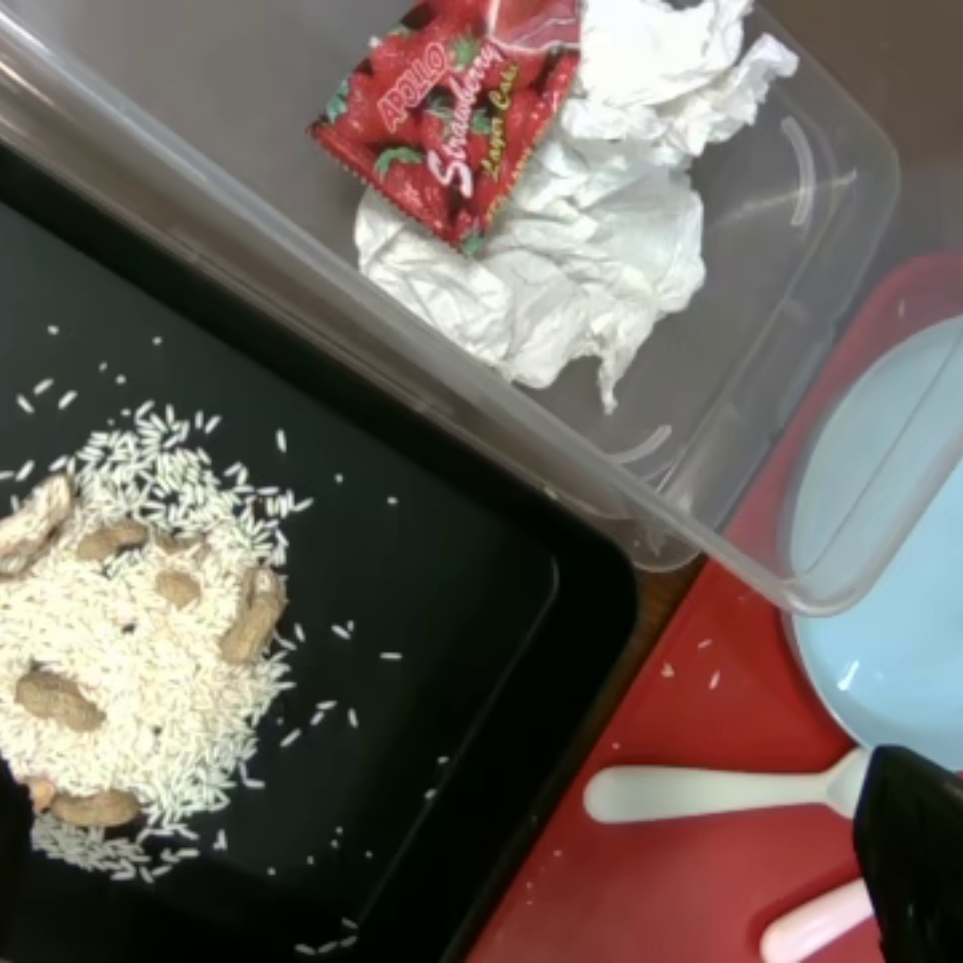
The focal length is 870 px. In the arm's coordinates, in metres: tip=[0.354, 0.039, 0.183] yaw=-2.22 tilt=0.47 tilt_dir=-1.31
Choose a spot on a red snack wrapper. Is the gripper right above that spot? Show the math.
Red snack wrapper: at (437, 116)
Spot straight below the gripper: (264, 538)
Error right in the image ≈ 0.048 m
Error up in the image ≈ 0.127 m
Image right, in the arm's axes = (cos(yaw), sin(yaw)) = (cos(-2.22), sin(-2.22)) = (-0.605, -0.797)
Image up, in the arm's axes = (-sin(yaw), cos(yaw)) = (0.797, -0.605)
Move = error right × image right + error up × image up = 0.048 × (-0.605, -0.797) + 0.127 × (0.797, -0.605) = (0.072, -0.115) m
Target = tip + move = (0.354, 0.039) + (0.072, -0.115) = (0.426, -0.076) m
Length of the move = √(0.072² + (-0.115)²) = 0.136 m
Lined up (within 0.02 m)? 0.136 ≥ 0.02, so no
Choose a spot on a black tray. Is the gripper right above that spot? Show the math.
Black tray: at (445, 560)
Spot straight below the gripper: (264, 538)
Error right in the image ≈ 0.061 m
Error up in the image ≈ -0.010 m
Image right, in the arm's axes = (cos(yaw), sin(yaw)) = (cos(-2.22), sin(-2.22)) = (-0.605, -0.797)
Image up, in the arm's axes = (-sin(yaw), cos(yaw)) = (0.797, -0.605)
Move = error right × image right + error up × image up = 0.061 × (-0.605, -0.797) + (-0.010) × (0.797, -0.605) = (-0.045, -0.043) m
Target = tip + move = (0.354, 0.039) + (-0.045, -0.043) = (0.309, -0.004) m
Length of the move = √((-0.045)² + (-0.043)²) = 0.062 m
Lined up (within 0.02 m)? 0.062 ≥ 0.02, so no
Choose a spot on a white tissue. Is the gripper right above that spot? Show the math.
White tissue: at (587, 268)
Spot straight below the gripper: (264, 538)
Error right in the image ≈ 0.103 m
Error up in the image ≈ 0.087 m
Image right, in the arm's axes = (cos(yaw), sin(yaw)) = (cos(-2.22), sin(-2.22)) = (-0.605, -0.797)
Image up, in the arm's axes = (-sin(yaw), cos(yaw)) = (0.797, -0.605)
Move = error right × image right + error up × image up = 0.103 × (-0.605, -0.797) + 0.087 × (0.797, -0.605) = (0.007, -0.135) m
Target = tip + move = (0.354, 0.039) + (0.007, -0.135) = (0.361, -0.096) m
Length of the move = √(0.007² + (-0.135)²) = 0.135 m
Lined up (within 0.02 m)? 0.135 ≥ 0.02, so no
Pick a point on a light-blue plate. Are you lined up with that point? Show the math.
Light-blue plate: at (956, 664)
Spot straight below the gripper: (264, 538)
Error right in the image ≈ 0.291 m
Error up in the image ≈ -0.066 m
Image right, in the arm's axes = (cos(yaw), sin(yaw)) = (cos(-2.22), sin(-2.22)) = (-0.605, -0.797)
Image up, in the arm's axes = (-sin(yaw), cos(yaw)) = (0.797, -0.605)
Move = error right × image right + error up × image up = 0.291 × (-0.605, -0.797) + (-0.066) × (0.797, -0.605) = (-0.229, -0.192) m
Target = tip + move = (0.354, 0.039) + (-0.229, -0.192) = (0.125, -0.153) m
Length of the move = √((-0.229)² + (-0.192)²) = 0.299 m
Lined up (within 0.02 m)? 0.299 ≥ 0.02, so no
